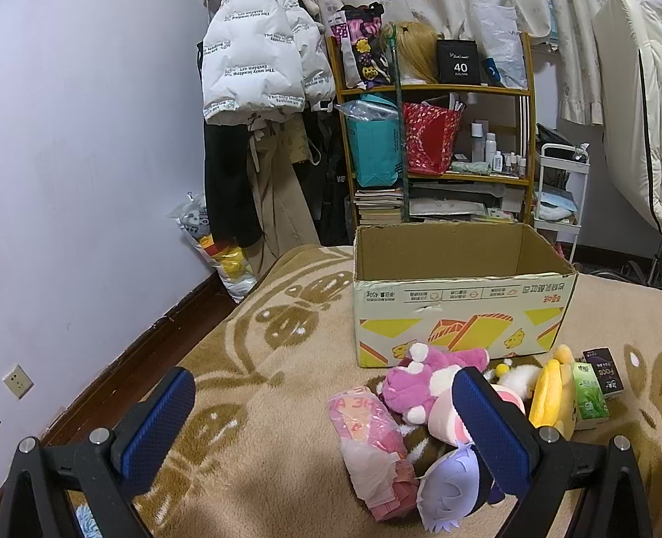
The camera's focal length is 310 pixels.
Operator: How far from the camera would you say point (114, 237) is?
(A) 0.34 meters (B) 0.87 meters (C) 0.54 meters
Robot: B
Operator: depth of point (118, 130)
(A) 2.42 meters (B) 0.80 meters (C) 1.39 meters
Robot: B
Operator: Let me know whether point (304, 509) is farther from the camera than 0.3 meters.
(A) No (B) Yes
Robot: A
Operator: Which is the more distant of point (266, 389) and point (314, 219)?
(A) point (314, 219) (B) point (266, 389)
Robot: A
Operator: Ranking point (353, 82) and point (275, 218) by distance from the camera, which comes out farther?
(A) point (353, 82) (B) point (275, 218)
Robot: B
